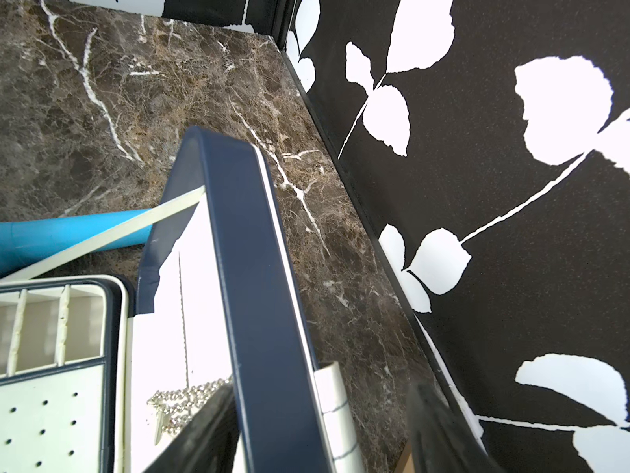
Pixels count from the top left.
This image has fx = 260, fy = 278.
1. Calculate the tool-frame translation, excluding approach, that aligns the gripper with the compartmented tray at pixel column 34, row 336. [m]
left by 0.190 m; down by 0.041 m
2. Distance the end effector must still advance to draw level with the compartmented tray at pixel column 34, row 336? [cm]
around 6.6 cm
